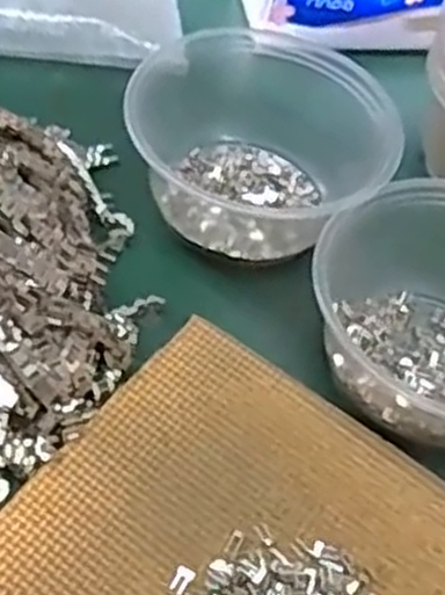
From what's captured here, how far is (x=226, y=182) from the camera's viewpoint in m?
0.497

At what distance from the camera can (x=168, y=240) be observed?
18.42 inches

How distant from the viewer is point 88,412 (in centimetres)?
39.0

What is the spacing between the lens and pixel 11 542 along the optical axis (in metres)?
0.343

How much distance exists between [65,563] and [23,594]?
2.1cm

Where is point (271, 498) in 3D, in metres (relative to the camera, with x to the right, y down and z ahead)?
(0.021, 0.087, 0.378)

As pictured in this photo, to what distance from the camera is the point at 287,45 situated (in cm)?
56.6

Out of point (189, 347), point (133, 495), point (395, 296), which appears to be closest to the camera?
point (133, 495)

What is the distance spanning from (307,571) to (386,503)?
0.055 meters

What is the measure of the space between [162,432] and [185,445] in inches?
0.48

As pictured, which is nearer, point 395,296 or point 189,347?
point 189,347

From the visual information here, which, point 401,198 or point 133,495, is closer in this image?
point 133,495

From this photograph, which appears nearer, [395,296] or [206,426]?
[206,426]

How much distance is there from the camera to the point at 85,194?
45.8 centimetres

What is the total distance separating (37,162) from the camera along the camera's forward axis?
430 millimetres

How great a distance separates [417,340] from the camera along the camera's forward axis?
460mm

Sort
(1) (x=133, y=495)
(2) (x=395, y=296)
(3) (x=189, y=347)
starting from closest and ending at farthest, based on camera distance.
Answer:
(1) (x=133, y=495) → (3) (x=189, y=347) → (2) (x=395, y=296)

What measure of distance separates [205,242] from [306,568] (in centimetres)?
18.0

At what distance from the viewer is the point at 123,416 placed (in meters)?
0.392

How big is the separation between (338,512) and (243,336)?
10.4cm

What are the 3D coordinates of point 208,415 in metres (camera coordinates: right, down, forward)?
(-0.007, 0.054, 0.399)

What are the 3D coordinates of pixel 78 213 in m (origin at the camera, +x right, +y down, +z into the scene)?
(-0.072, -0.041, 0.440)
